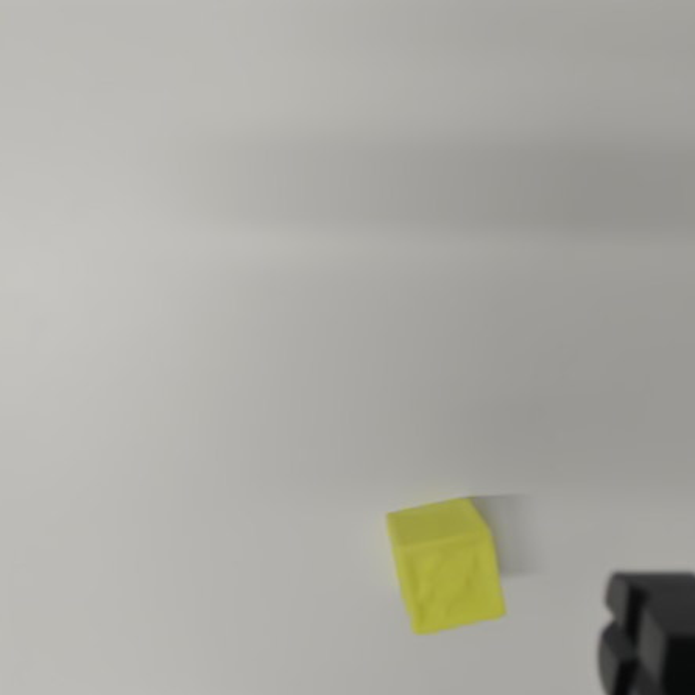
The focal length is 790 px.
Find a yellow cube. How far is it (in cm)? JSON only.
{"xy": [446, 564], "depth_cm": 45.0}
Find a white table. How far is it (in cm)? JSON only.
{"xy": [179, 312], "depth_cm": 46.8}
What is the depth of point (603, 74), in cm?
44.8
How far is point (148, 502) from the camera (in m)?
0.491
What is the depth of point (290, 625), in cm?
51.0
